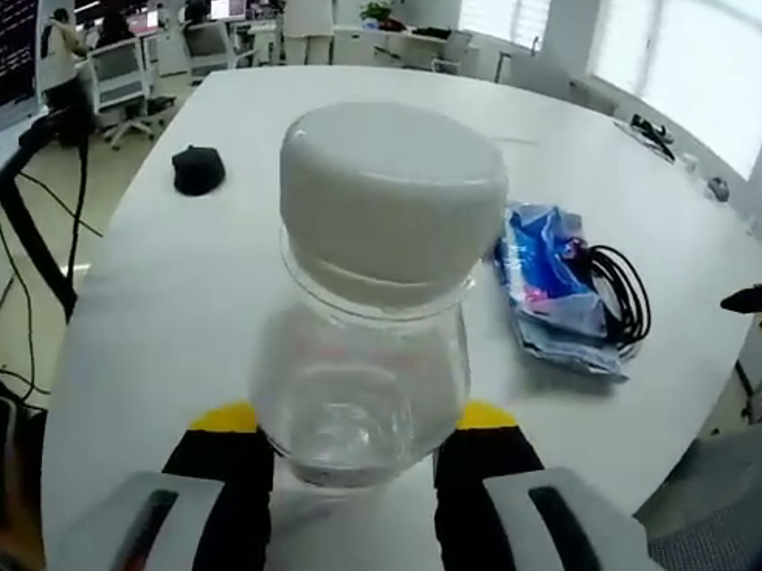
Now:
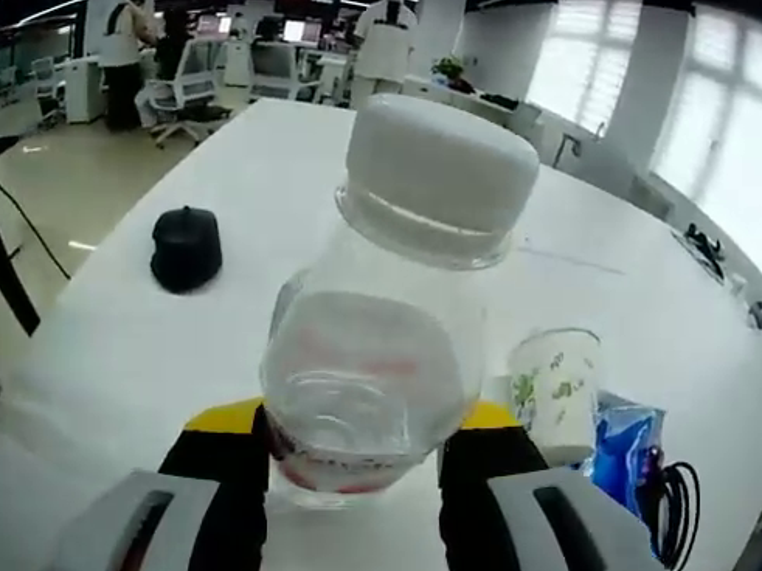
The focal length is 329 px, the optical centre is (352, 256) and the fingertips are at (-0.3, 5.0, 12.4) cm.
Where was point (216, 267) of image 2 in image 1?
[222, 176]
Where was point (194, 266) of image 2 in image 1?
[207, 175]
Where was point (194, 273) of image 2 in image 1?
[206, 182]
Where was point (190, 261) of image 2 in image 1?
[203, 172]
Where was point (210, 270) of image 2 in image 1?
[217, 178]
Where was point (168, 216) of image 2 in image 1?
[177, 153]
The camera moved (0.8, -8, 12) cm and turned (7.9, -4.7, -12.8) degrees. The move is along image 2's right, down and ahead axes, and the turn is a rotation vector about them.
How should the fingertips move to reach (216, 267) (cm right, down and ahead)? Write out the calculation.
Same point in image 1: (222, 176)
Lens distortion: too large to triangulate
Estimated depth ≈ 25.3 cm
Right of the camera ≈ -11.1 cm
Down from the camera ≈ 0.9 cm
From the fingertips = (right, down, depth) - fingertips = (-11.1, 0.9, 25.3) - (-0.3, 5.0, 12.4) = (-10.8, -4.1, 12.9) cm
Between the fingers? no
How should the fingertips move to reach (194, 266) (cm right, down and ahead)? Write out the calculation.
Same point in image 1: (207, 175)
Lens distortion: too large to triangulate
Estimated depth ≈ 23.5 cm
Right of the camera ≈ -12.3 cm
Down from the camera ≈ 0.8 cm
From the fingertips = (right, down, depth) - fingertips = (-12.3, 0.8, 23.5) - (-0.3, 5.0, 12.4) = (-12.0, -4.2, 11.1) cm
Between the fingers? no
